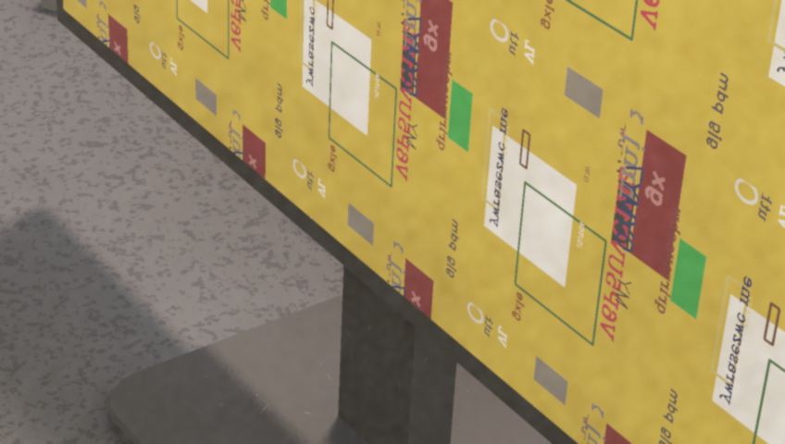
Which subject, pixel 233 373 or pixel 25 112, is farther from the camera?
pixel 25 112

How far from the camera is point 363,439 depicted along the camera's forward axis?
2.981 feet

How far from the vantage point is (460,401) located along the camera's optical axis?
3.069ft

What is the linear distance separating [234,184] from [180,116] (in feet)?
0.54

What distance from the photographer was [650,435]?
703mm

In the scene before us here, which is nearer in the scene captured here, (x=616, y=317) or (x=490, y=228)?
(x=616, y=317)

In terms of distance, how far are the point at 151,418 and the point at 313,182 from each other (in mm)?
149

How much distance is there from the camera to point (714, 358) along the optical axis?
2.163 feet

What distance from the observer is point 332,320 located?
3.235 ft

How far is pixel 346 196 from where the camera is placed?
2.734 ft

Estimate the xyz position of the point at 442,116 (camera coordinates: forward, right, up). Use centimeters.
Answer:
(75.3, 2.0, 4.1)

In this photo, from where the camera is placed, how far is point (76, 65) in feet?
3.98

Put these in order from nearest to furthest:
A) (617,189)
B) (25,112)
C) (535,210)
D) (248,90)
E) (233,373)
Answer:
(617,189), (535,210), (248,90), (233,373), (25,112)

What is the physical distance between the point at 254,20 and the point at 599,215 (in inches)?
9.08

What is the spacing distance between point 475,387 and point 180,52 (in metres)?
0.22

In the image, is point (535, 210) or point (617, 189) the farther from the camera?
point (535, 210)

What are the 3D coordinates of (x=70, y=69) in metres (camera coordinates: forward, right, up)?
(1.210, -0.201, 0.095)

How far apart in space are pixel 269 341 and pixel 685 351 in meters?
0.34

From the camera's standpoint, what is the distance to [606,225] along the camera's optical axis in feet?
2.25

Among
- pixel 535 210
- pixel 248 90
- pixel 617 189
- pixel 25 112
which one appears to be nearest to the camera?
pixel 617 189

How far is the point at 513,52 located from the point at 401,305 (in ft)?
0.53

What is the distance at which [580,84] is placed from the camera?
67.5 centimetres

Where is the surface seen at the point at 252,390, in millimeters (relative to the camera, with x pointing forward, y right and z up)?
(936, -68, -82)
